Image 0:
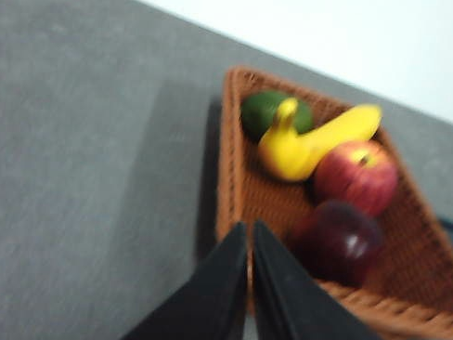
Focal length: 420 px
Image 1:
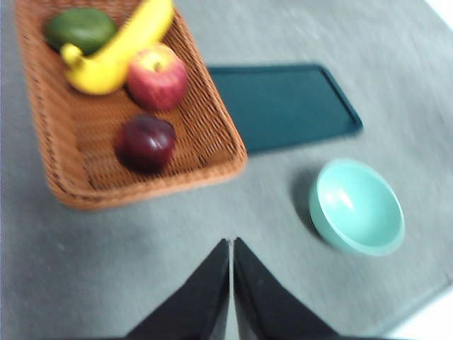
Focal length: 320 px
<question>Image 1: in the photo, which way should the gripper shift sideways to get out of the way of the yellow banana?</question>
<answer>right</answer>
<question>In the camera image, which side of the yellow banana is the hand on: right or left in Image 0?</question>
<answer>left</answer>
